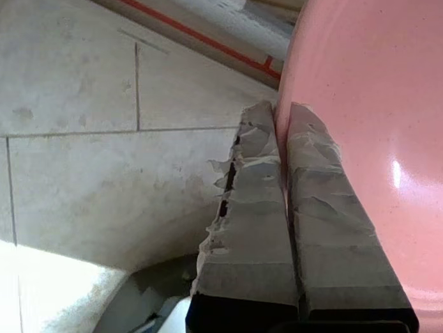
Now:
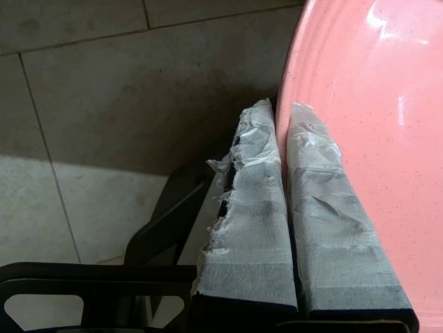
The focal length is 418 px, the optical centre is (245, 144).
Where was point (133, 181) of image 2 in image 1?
[93, 272]
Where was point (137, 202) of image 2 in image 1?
[93, 291]
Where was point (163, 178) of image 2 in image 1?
[124, 272]
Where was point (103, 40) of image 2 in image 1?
[92, 135]
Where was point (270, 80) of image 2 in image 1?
hidden
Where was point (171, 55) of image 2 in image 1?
[154, 158]
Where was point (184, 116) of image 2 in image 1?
[156, 216]
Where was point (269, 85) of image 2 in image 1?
hidden
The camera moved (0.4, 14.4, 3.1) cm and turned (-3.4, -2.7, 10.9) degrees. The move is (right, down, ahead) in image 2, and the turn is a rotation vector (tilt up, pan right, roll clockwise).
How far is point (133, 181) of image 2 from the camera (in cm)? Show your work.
In image 1: (93, 272)
Lens distortion: small
With the camera's turn undone = (93, 272) rotated by (3.4, 2.7, -10.9) degrees = (141, 267)
Shift in y = 267 - 181 = 86 px
Pixels from centre = 267 - 144 = 123 px
Depth = (focal length × move down - pixels from centre × move ahead) / shift = (418 × 14.4 - 123 × 3.1) / 86 = (6019.2 - 381.3) / 86 = 5637.9 / 86 = 65.6 cm
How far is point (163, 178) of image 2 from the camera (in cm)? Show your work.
In image 1: (124, 272)
Lens distortion: small
With the camera's turn undone = (124, 272) rotated by (3.4, 2.7, -10.9) degrees = (170, 262)
Shift in y = 262 - 178 = 84 px
Pixels from centre = 262 - 144 = 118 px
Depth = (focal length × move down - pixels from centre × move ahead) / shift = (418 × 14.4 - 118 × 3.1) / 84 = (6019.2 - 365.8) / 84 = 5653.4 / 84 = 67.3 cm
